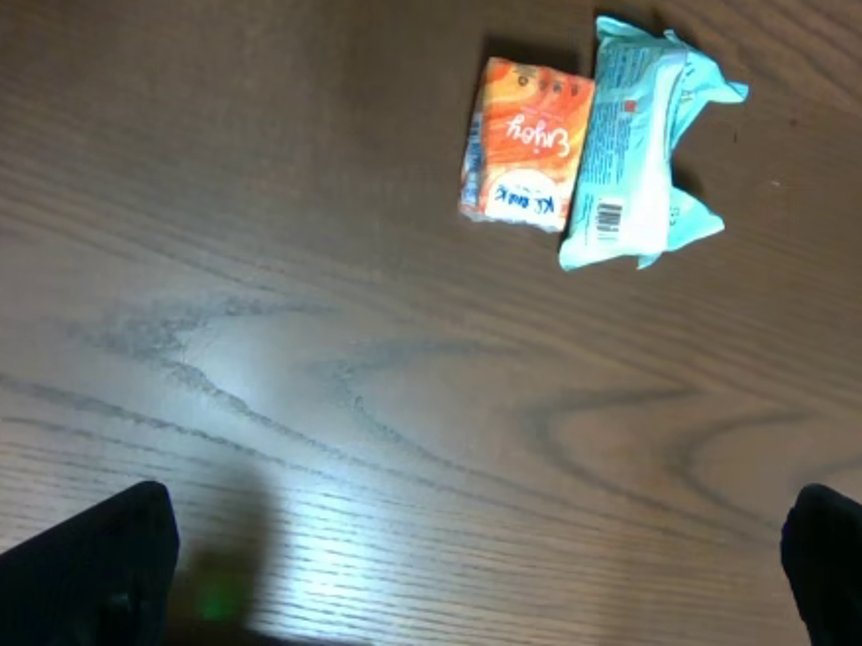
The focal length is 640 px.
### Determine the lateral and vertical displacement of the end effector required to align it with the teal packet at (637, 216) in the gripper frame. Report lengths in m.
right 0.078 / down 0.032

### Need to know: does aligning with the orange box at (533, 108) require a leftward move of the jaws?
Nope

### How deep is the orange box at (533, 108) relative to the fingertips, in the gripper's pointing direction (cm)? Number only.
23.4

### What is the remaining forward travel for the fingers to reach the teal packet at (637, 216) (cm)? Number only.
22.8

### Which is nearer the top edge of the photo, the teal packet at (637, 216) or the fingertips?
The teal packet at (637, 216)

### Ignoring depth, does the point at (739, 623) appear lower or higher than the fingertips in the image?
Lower

